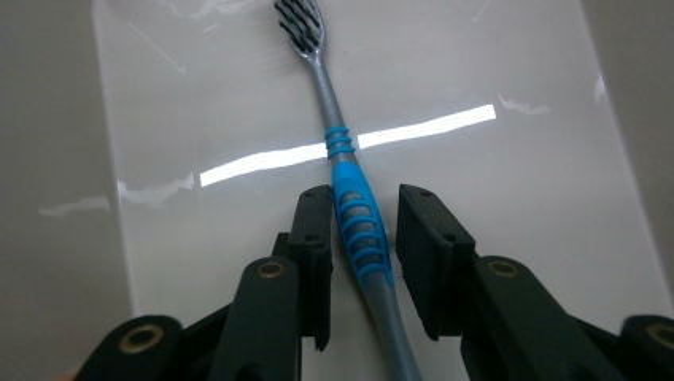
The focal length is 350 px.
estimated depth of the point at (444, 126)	4.7 inches.
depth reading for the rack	No rack in view.
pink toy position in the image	Not in the image.
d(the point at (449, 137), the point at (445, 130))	0.1 inches.
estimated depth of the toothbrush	3.7 inches.
